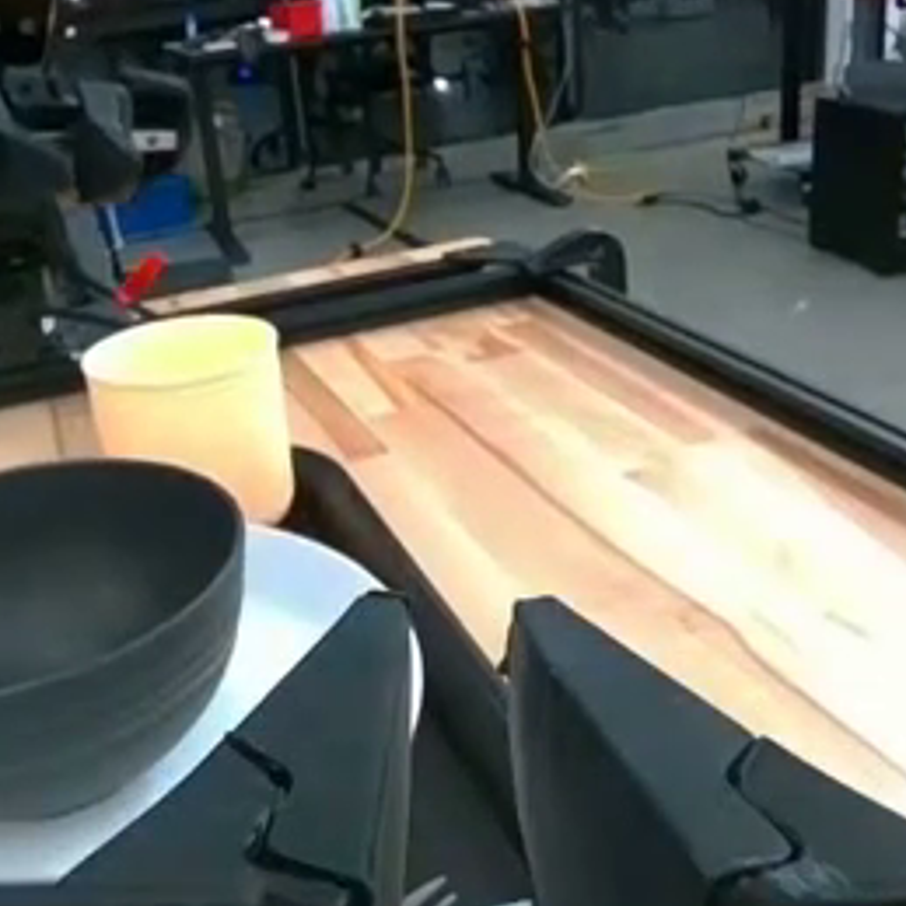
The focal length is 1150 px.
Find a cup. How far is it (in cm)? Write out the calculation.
Pixel: (218, 421)
Endpoints: (99, 433), (284, 413)
Span in the image = sqrt((284 - 99)**2 + (433 - 413)**2) = 186 px
Actual span ~ 8.0 cm
Distance = focal length * actual span / span in the image = 1150 * 8.0 / 186 = 49.5 cm
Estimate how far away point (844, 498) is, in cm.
51.3
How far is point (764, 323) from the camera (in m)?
3.326
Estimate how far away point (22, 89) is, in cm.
55.7
